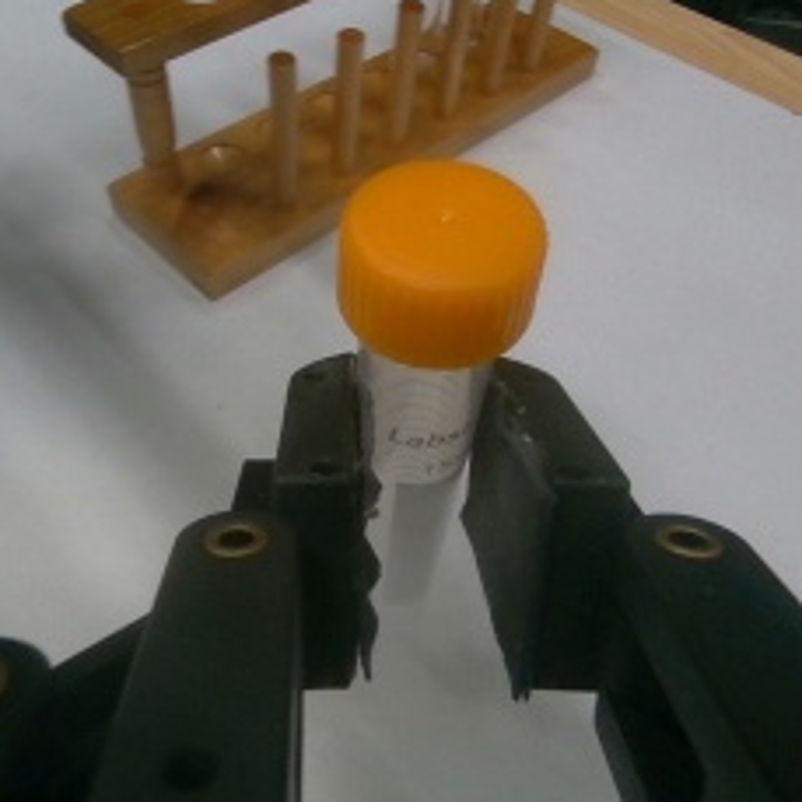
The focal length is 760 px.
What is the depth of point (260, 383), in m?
0.258
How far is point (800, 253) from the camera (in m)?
0.305
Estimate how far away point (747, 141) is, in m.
0.352
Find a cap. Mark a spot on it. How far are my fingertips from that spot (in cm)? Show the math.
Where the fingertips would meet: at (402, 425), depth ≈ 11.2 cm
Cap: at (443, 239), depth ≈ 6.1 cm
Forward = object depth − fingertip depth = 6.1 − 11.2 = -5.1 cm
Right of the fingertips ≈ -0.1 cm
Down from the fingertips ≈ -1.8 cm
Total distance = √(forward² + right² + down²) = √((-5.1)² + (-0.1)² + (-1.8)²) = 5.4 cm
